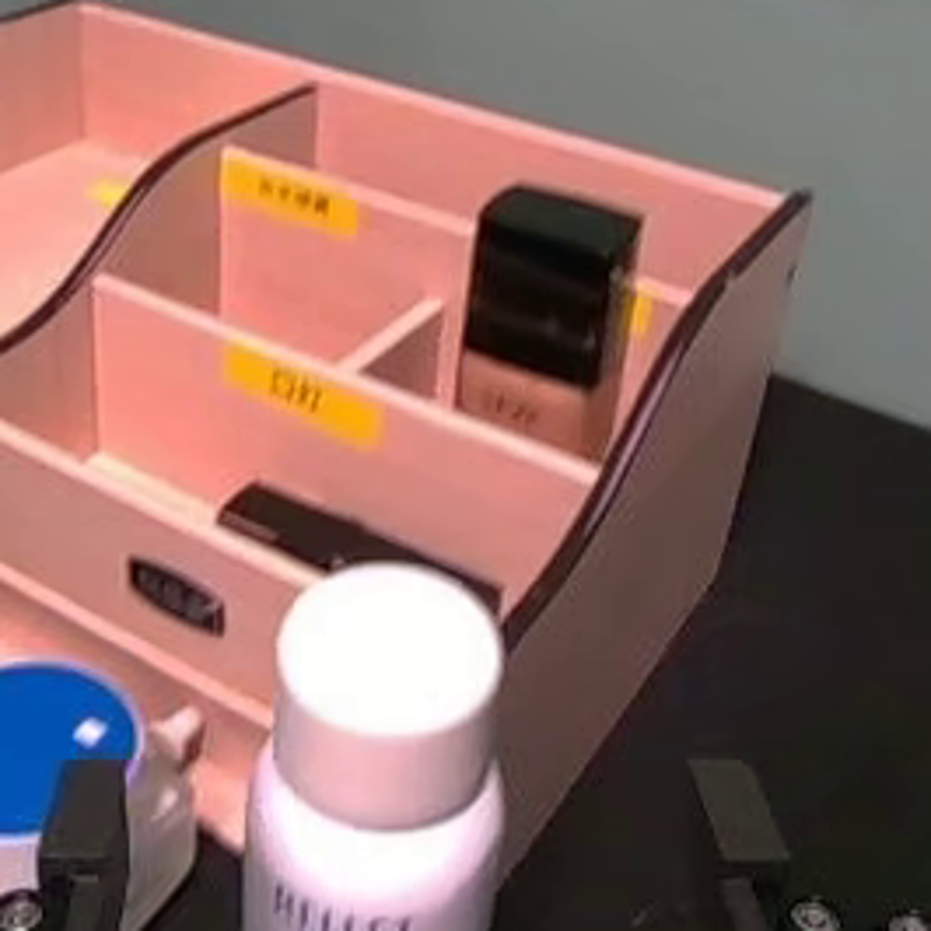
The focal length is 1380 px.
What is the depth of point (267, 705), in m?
0.333
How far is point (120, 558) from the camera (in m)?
0.341
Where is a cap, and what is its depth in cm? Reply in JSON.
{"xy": [393, 656], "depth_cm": 21.0}
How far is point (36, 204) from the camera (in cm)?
48.3
